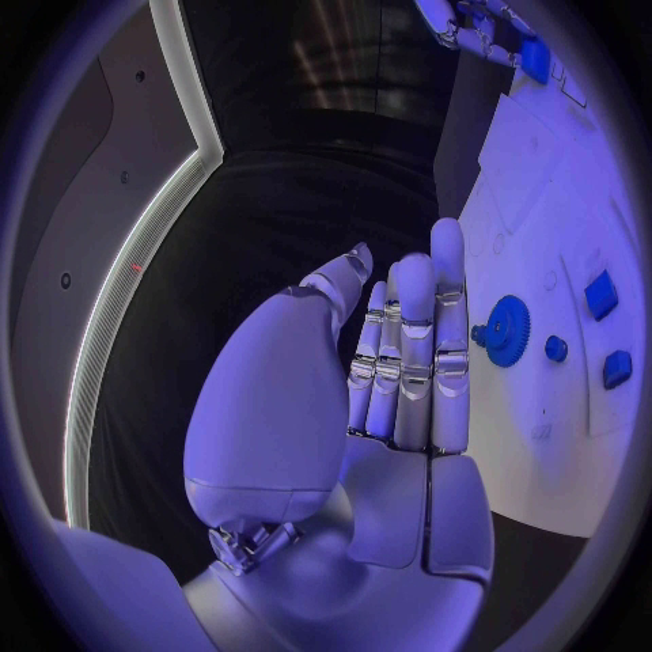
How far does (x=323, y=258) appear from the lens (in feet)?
2.52

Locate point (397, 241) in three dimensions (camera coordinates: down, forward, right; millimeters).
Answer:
(-317, 779, 317)

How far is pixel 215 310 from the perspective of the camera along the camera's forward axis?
73.0 centimetres

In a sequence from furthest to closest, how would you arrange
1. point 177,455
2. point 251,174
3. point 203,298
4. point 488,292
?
point 251,174, point 203,298, point 177,455, point 488,292

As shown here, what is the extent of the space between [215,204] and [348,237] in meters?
0.88

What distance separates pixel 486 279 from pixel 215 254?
1045 mm

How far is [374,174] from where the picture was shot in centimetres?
91.2

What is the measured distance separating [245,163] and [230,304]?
37.32 inches

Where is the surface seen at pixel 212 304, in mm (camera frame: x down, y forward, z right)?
(-82, 740, -522)

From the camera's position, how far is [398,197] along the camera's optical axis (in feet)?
2.81

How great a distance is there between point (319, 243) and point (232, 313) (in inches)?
17.68

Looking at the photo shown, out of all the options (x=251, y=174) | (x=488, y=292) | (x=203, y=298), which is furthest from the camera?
(x=251, y=174)

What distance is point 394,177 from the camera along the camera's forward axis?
901mm

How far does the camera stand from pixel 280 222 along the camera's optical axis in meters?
0.85

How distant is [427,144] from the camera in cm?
75.7

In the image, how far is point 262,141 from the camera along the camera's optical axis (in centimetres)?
104.3

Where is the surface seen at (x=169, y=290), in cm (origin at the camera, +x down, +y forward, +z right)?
(-16.3, 77.3, -85.8)

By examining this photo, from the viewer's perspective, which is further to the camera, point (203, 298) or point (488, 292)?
point (203, 298)

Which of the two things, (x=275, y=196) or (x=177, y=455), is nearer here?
(x=177, y=455)

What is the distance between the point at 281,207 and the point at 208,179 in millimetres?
793

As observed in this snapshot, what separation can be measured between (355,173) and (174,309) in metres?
1.14

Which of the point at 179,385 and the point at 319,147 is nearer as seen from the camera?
the point at 179,385

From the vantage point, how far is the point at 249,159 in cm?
107.3
